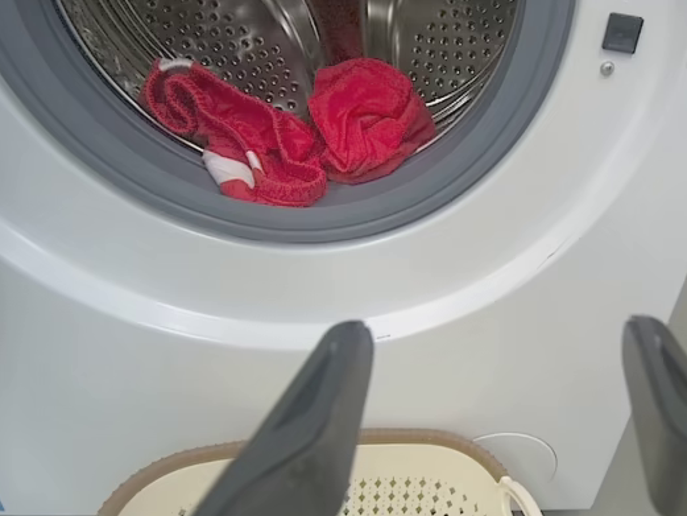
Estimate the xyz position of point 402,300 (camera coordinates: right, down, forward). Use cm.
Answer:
(4.2, 3.1, 46.6)

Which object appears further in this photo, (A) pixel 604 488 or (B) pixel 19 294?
(A) pixel 604 488

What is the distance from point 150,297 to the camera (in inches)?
18.63

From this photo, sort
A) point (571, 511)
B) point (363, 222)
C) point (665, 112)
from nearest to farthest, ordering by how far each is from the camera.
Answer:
point (665, 112) < point (363, 222) < point (571, 511)

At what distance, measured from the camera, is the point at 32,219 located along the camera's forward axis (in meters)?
0.442

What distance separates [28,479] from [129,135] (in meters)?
0.297

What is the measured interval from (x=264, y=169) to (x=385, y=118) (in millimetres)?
94

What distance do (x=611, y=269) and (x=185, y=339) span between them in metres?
0.294

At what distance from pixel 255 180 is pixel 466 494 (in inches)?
11.36

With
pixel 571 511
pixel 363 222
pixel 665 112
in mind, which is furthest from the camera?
pixel 571 511

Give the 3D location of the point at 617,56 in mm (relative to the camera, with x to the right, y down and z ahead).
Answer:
(160, -120, 358)

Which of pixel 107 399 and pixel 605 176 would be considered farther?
pixel 107 399

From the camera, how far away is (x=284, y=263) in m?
0.457

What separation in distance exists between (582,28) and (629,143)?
0.080 meters

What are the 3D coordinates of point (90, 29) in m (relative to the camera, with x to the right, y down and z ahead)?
(-0.156, -0.143, 0.441)

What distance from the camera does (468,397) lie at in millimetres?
498

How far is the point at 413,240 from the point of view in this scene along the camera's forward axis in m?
0.442

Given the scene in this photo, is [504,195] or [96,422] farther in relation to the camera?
[96,422]

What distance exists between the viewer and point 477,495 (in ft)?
1.638

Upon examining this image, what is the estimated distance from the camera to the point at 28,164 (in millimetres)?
421

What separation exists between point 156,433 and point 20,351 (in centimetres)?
11.0

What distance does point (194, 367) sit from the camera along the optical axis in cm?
48.6

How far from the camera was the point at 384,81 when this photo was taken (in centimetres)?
48.1
